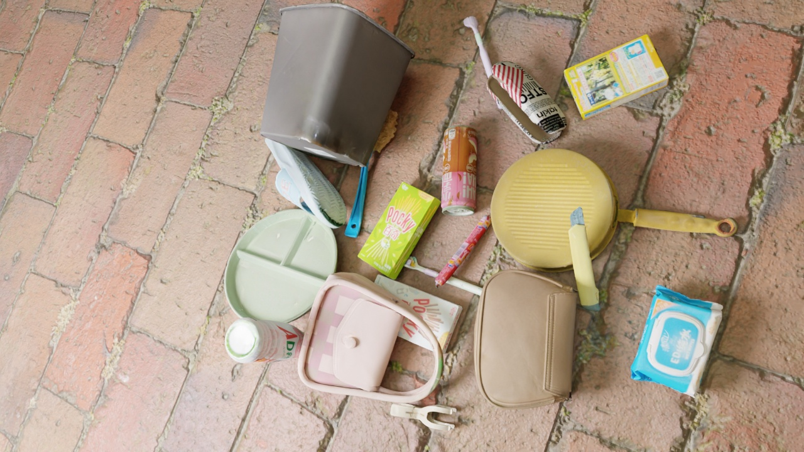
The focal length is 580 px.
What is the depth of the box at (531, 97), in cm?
97.1
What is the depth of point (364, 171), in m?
1.03
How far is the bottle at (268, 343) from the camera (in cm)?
94.6
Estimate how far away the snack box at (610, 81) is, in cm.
93.4
